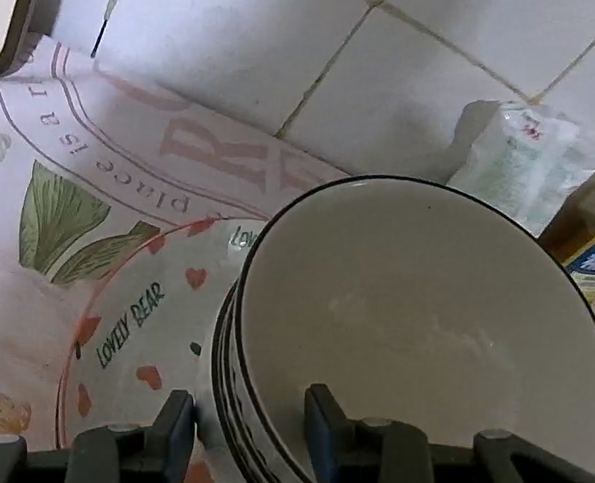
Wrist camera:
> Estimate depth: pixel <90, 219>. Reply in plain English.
272mm.
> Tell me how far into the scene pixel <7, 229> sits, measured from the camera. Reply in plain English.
I'd estimate 241mm.
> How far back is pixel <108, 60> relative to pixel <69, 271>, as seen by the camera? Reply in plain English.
Depth difference is 109mm.
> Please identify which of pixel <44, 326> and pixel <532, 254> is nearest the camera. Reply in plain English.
Pretty sure it's pixel <532, 254>.
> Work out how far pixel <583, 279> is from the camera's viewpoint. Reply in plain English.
The depth is 441mm.
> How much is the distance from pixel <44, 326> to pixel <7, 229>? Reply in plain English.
Close to 56mm.
